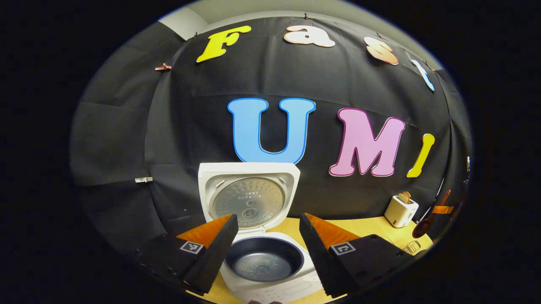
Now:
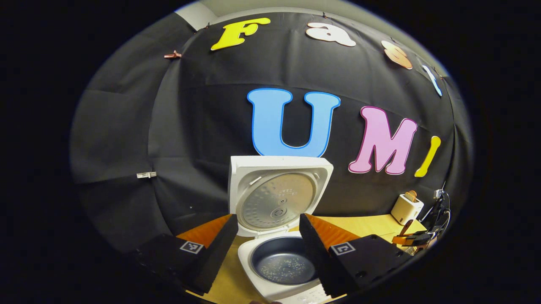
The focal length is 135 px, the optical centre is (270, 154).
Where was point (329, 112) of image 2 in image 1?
[304, 117]
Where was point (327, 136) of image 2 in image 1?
[304, 141]
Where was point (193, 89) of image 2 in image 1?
[182, 100]
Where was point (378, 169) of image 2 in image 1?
[362, 172]
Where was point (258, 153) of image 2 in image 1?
[239, 159]
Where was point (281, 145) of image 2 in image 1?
[260, 151]
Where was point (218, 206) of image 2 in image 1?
hidden
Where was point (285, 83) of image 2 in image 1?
[262, 92]
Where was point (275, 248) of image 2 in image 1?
[251, 248]
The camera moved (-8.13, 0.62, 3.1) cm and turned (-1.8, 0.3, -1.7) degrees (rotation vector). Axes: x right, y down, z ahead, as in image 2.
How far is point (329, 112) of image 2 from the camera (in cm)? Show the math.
Match in image 1: (304, 117)
Lens distortion: too large to triangulate
Depth ≈ 42.5 cm
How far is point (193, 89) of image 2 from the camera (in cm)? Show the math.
Match in image 1: (182, 100)
Lens distortion: too large to triangulate
Depth ≈ 49.2 cm
